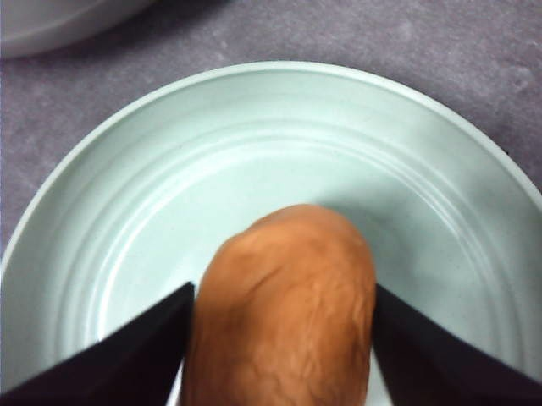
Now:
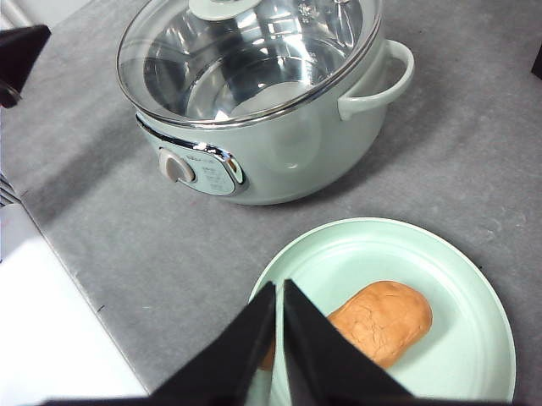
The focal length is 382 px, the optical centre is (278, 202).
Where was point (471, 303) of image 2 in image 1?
[490, 242]
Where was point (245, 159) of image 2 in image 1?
out of view
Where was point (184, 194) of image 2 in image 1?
out of view
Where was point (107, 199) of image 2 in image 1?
out of view
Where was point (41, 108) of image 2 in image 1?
out of view
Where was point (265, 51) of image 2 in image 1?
out of view
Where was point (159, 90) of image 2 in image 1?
out of view
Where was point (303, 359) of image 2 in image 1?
on the gripper
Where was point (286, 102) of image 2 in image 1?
out of view
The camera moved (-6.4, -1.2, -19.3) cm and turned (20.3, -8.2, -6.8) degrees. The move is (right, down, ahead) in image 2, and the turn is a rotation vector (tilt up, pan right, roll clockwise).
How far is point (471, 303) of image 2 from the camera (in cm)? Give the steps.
Match in image 1: (490, 242)
Lens distortion: small
Without the rotation = (490, 242) rotated by (-20.3, 8.2, 6.8) degrees = (587, 440)
Parallax in y = 440 - 303 = 137 px
Pixels from centre = 440 - 202 = 238 px
Depth = (focal length * move down - pixels from centre * move ahead) / parallax = (382 * (-1.2) - 238 * (-19.3)) / 137 = (-458.4 - (-4593.4)) / 137 = 4135 / 137 = 30.2 cm
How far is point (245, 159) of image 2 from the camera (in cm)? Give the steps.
Match in image 1: out of view, so can't triangulate
Depth: about 31.4 cm
